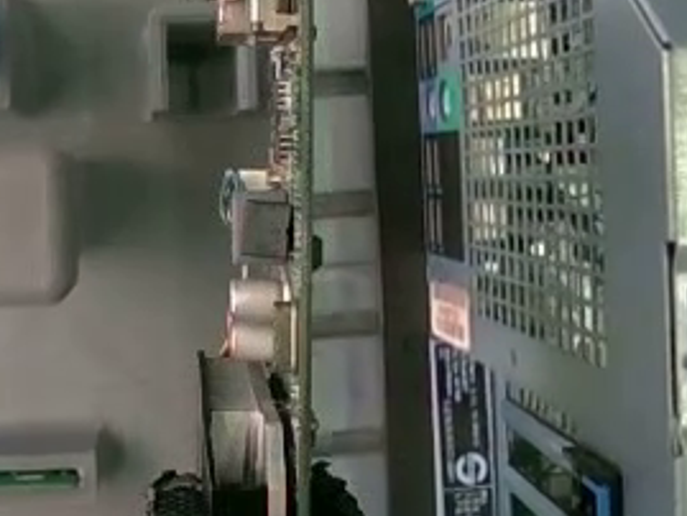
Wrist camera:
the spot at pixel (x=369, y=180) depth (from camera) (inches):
13
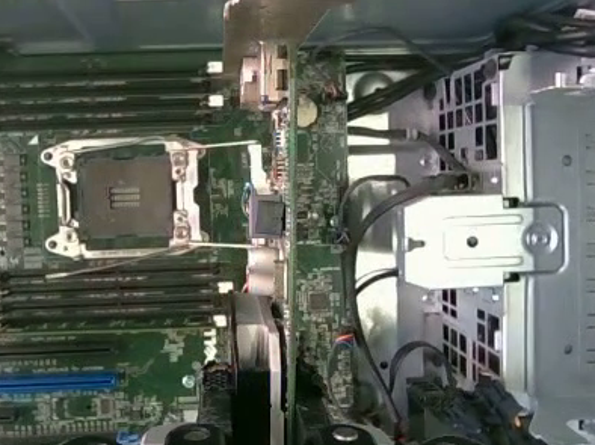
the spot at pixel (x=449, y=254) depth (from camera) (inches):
13
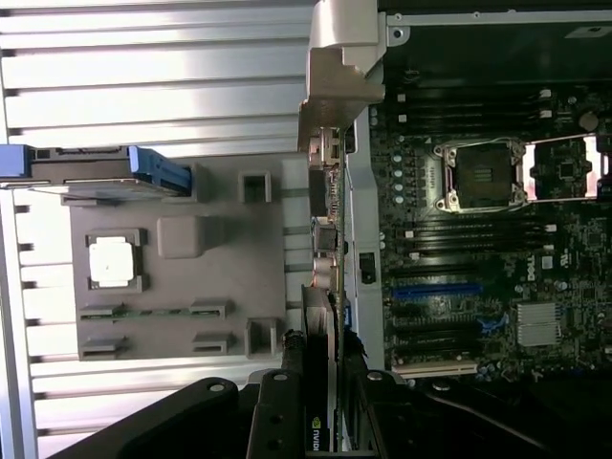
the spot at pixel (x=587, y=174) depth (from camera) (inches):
14
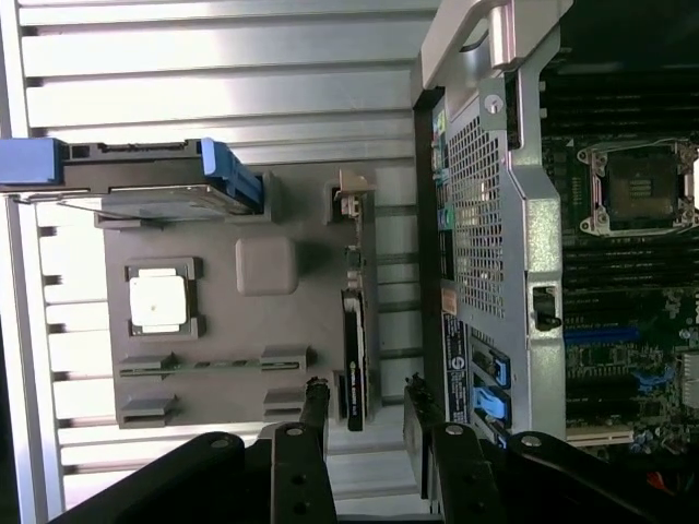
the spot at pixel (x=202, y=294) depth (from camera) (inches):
14
